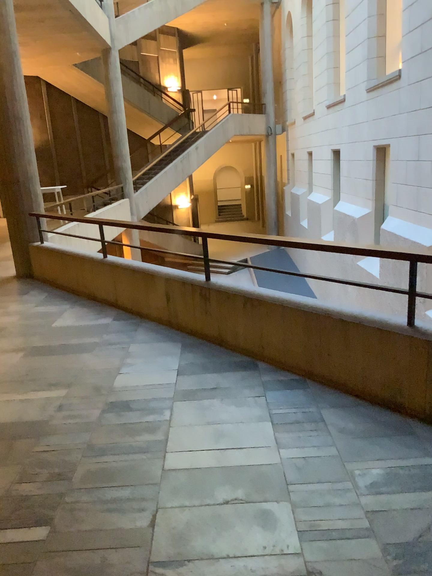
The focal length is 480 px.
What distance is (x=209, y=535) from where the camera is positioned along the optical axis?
197 centimetres

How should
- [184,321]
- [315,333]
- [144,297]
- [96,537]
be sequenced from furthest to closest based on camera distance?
[144,297] → [184,321] → [315,333] → [96,537]

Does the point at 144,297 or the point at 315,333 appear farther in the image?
the point at 144,297

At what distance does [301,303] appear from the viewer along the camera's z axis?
10.8ft

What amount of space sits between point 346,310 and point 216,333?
1.29m

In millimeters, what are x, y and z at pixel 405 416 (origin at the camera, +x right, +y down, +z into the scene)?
(1092, 774, 2748)

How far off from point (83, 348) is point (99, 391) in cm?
86

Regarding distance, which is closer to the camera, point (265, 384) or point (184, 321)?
point (265, 384)

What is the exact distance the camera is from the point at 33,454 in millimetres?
2596

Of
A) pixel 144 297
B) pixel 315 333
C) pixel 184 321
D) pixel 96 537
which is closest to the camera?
pixel 96 537

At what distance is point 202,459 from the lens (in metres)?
2.46

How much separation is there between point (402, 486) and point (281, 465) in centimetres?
56

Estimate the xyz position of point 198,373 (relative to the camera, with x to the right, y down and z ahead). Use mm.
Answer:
(-123, 666, 3465)

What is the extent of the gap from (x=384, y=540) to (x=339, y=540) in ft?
0.57

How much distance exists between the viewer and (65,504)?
2201mm

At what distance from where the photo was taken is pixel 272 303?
137 inches

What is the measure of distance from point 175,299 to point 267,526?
2.63 meters

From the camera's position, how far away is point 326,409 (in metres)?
2.86

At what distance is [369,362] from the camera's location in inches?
115

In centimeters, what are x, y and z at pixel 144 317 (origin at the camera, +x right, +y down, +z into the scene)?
(-71, 36, 480)

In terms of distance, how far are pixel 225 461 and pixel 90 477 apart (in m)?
0.68

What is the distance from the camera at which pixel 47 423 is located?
9.55ft

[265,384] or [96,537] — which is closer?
[96,537]
